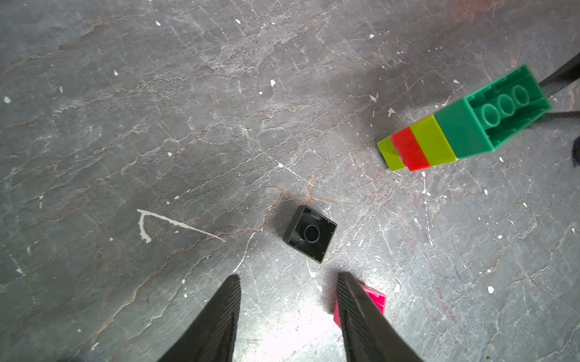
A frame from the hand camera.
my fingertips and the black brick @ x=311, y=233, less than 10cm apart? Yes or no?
yes
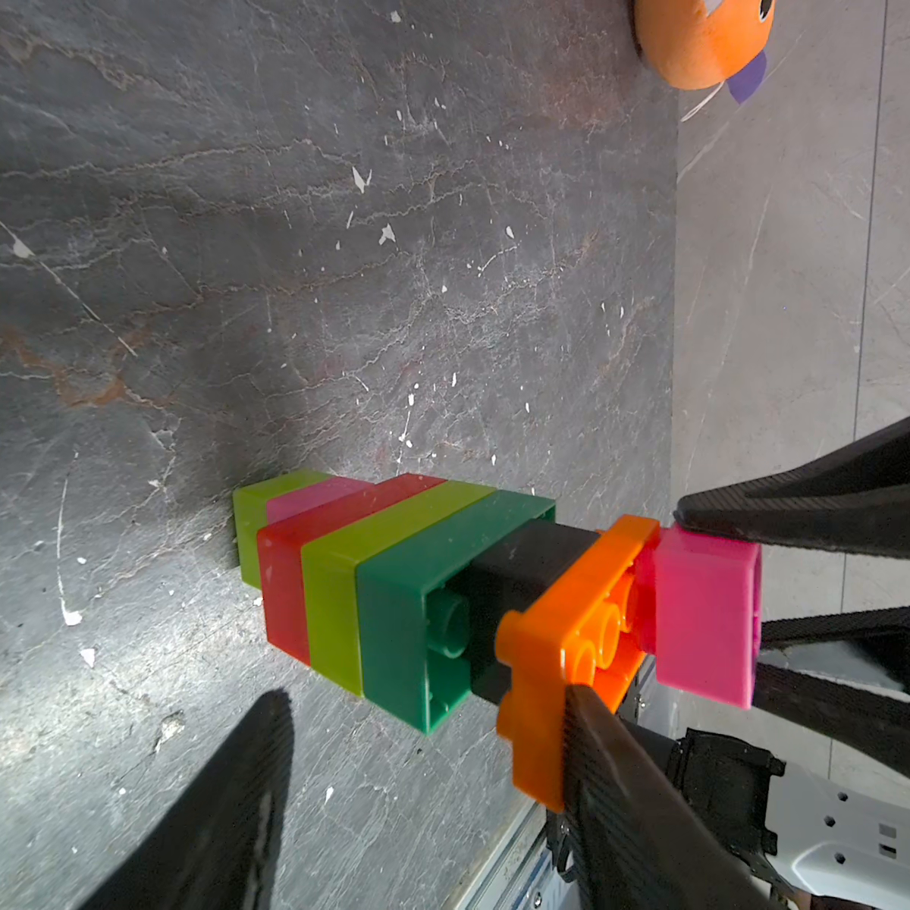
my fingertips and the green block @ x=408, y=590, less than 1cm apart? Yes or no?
no
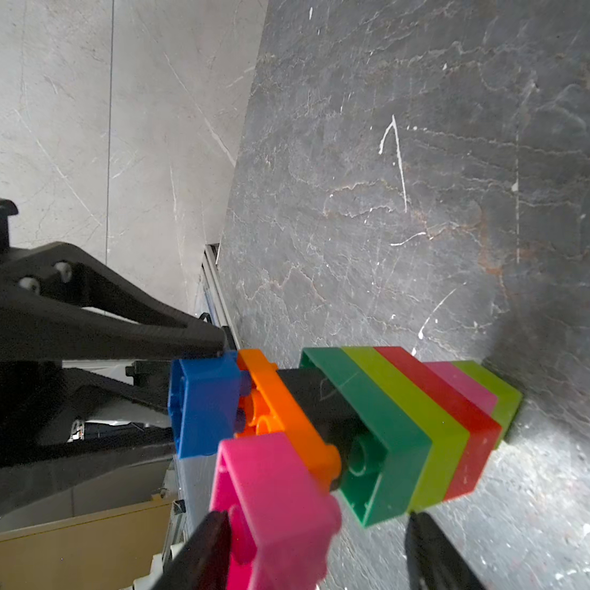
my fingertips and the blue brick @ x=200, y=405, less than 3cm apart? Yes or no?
no
